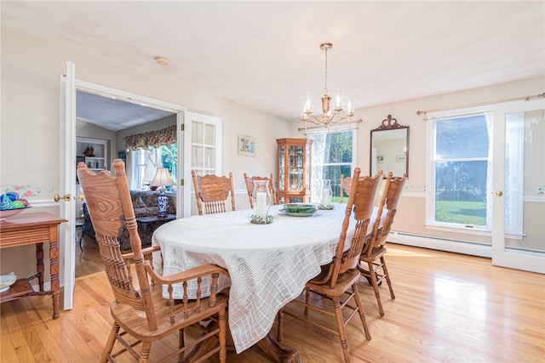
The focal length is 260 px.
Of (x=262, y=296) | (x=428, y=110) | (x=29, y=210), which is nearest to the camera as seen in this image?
(x=262, y=296)

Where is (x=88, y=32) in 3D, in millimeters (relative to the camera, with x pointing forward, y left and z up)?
(2277, 1597, 1291)

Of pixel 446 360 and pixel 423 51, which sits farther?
pixel 423 51

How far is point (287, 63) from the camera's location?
9.44 ft

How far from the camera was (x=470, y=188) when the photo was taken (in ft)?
12.6

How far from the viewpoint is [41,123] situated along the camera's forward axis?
2402 millimetres

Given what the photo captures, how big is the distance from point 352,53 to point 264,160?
276cm

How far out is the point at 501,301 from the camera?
2328 millimetres

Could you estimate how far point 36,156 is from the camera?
7.80 ft

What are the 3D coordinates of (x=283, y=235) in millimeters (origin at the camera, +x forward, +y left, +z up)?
(1495, -65, -310)

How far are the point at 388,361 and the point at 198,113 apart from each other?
3.52 meters

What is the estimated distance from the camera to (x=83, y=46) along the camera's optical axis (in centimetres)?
251

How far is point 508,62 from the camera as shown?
2855 mm

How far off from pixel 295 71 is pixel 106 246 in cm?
273

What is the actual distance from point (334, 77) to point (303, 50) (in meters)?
0.84

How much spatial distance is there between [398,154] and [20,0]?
15.2ft

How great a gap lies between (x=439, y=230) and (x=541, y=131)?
5.66 feet

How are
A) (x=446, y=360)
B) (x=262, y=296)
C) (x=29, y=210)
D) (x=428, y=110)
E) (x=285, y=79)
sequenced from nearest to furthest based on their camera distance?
(x=262, y=296), (x=446, y=360), (x=29, y=210), (x=285, y=79), (x=428, y=110)

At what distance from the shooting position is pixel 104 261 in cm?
119

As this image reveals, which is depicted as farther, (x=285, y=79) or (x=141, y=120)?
(x=141, y=120)

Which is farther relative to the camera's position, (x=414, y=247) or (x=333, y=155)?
(x=333, y=155)

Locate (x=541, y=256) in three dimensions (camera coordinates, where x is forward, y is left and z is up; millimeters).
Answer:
(3111, -3179, -887)

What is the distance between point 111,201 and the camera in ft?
3.32
